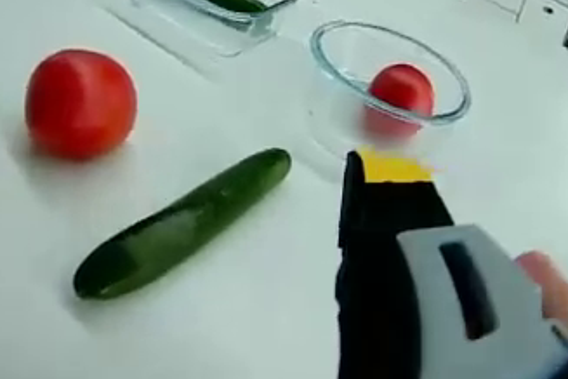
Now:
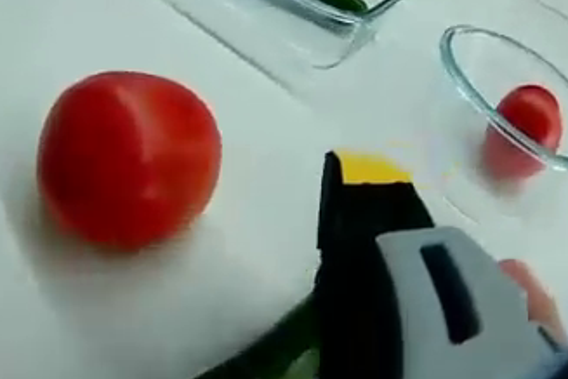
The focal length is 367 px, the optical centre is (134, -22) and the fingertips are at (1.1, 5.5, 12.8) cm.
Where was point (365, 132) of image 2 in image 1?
[257, 101]
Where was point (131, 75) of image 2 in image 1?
[82, 52]
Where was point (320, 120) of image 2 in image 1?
[225, 94]
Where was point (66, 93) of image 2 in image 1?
[42, 65]
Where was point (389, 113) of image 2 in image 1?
[279, 89]
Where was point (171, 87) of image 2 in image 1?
[107, 61]
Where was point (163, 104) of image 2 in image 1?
[102, 71]
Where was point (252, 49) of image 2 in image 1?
[173, 44]
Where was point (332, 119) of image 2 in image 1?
[235, 93]
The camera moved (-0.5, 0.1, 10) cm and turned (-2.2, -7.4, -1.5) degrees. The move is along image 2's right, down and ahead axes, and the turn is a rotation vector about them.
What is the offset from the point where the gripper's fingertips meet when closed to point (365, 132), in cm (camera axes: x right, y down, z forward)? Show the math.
In image 1: (257, 101)
Lens distortion: too large to triangulate
Depth by eye: about 18.9 cm
Right of the camera: about 15.1 cm
Down from the camera: about 10.1 cm
Offset = (right, down, depth) - fingertips = (15.1, 10.1, 18.9) - (1.1, 5.5, 12.8) = (14.0, 4.6, 6.1) cm
Is that point where the fingertips would close? no
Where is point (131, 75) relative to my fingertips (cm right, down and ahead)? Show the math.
In image 1: (82, 52)
Lens distortion: small
Without the rotation = (82, 52) rotated by (2.2, 7.4, 1.5) degrees = (128, 36)
Shift in y = 36 - 75 = -39 px
Pixels from centre = 36 - (-22) = 58 px
Depth = (focal length * move down - pixels from centre * move ahead) / shift = (367 * 0.1 - 58 * 10) / (-39) = (36.7 - 580) / (-39) = -543.3 / (-39) = 13.9 cm
Right of the camera = (x - centre x) * depth / focal length = (131 - 134) * 13.9 / 367 = -0.1 cm
Down from the camera = (y - centre y) * depth / focal length = (75 - (-22)) * 13.9 / 367 = 3.7 cm
Offset = (right, down, depth) - fingertips = (-0.1, 3.7, 13.9) - (1.1, 5.5, 12.8) = (-1.2, -1.8, 1.1) cm
Is that point where the fingertips would close? maybe
